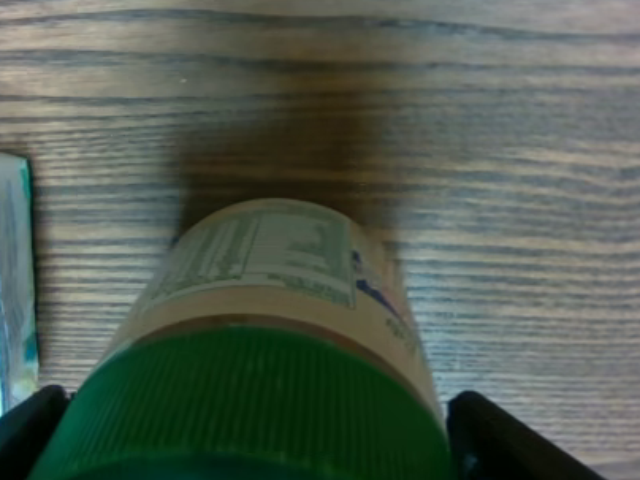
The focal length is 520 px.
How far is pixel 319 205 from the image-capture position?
0.432 ft

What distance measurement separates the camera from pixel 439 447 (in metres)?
0.078

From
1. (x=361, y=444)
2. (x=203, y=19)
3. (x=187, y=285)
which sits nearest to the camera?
(x=361, y=444)

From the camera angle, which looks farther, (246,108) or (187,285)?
(246,108)

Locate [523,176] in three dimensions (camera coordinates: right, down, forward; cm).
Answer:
(4.9, -1.6, 12.9)

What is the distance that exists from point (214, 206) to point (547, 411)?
0.113 meters

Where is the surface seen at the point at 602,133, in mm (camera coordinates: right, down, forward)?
(66, -25, 125)

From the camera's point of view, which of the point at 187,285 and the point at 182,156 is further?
the point at 182,156

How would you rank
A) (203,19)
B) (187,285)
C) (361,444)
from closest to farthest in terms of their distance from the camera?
(361,444)
(187,285)
(203,19)

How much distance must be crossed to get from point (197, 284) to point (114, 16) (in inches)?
2.77

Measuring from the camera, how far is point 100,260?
0.139 meters

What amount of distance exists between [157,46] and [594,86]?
101 mm

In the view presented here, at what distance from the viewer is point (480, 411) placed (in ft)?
0.285

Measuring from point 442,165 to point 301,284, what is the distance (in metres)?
0.058

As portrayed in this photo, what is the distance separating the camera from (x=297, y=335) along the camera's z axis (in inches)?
2.95

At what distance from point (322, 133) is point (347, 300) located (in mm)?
51

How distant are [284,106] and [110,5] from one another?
0.047 metres

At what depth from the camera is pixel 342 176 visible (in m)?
0.129

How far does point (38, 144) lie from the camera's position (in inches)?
4.95

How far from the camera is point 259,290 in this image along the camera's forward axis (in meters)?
0.083

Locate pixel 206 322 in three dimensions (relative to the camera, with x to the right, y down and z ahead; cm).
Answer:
(-1.7, 1.2, 7.6)

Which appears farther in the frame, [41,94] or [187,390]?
[41,94]

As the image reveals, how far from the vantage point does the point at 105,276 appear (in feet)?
0.461
